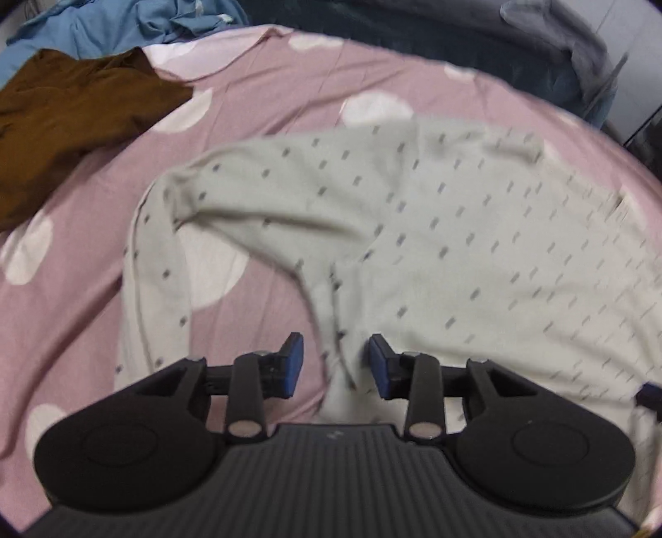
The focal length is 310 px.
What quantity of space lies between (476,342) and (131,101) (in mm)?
371

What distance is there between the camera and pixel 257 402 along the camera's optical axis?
71mm

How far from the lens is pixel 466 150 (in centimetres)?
25.7

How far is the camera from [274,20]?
752mm

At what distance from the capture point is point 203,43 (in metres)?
0.284

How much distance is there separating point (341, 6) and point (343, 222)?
0.809 m

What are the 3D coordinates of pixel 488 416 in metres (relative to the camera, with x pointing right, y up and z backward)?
(0.038, -0.037, -0.061)

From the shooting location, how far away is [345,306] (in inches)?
7.54

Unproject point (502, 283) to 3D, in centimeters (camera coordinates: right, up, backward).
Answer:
(12.8, -1.4, -20.7)

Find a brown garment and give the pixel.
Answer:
(70, 123)

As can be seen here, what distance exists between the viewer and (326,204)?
8.65 inches

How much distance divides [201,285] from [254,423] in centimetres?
14.5

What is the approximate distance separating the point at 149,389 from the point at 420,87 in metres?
0.357

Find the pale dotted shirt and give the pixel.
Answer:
(435, 248)

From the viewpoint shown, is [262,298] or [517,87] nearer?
[262,298]

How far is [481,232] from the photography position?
22.2cm

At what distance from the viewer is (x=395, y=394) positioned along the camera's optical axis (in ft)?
0.326

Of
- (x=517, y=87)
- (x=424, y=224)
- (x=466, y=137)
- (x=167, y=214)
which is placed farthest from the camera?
(x=517, y=87)

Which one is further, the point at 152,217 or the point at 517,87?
the point at 517,87

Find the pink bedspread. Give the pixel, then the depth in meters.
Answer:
[83, 298], 0.164 meters
